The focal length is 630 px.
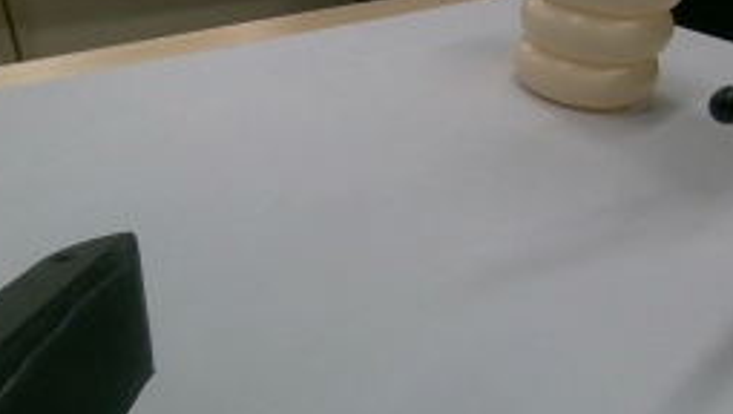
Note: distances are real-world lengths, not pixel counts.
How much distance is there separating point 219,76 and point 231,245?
0.195 meters

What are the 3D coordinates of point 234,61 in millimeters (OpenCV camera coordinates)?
(-97, -107, 462)

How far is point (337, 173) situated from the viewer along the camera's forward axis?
1.095 feet

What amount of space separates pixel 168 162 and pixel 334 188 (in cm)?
9.1

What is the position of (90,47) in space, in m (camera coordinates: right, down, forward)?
(-0.654, -0.379, 1.497)

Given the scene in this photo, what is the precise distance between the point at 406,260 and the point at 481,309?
0.136 feet

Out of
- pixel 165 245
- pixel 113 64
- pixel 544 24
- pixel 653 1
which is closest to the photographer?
pixel 165 245

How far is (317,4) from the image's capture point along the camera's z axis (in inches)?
73.60

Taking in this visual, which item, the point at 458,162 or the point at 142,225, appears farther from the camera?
the point at 458,162

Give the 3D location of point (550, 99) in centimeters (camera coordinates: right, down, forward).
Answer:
(12.8, -7.5, 43.0)

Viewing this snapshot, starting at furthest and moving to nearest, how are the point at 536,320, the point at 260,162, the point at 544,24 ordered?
the point at 544,24 → the point at 260,162 → the point at 536,320

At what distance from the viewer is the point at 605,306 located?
0.257m

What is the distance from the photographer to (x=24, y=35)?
1.397 meters

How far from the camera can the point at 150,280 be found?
257 mm

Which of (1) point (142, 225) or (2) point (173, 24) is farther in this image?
(2) point (173, 24)

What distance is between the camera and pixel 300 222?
0.968 feet

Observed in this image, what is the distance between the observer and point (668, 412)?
21.2 centimetres

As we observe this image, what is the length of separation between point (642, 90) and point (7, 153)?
0.392 m

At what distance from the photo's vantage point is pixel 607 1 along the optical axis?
380 millimetres

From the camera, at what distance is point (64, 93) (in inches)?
15.73

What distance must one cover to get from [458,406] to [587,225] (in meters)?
0.137

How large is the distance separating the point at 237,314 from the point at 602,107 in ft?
0.965

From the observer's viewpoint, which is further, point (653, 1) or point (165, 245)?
point (653, 1)
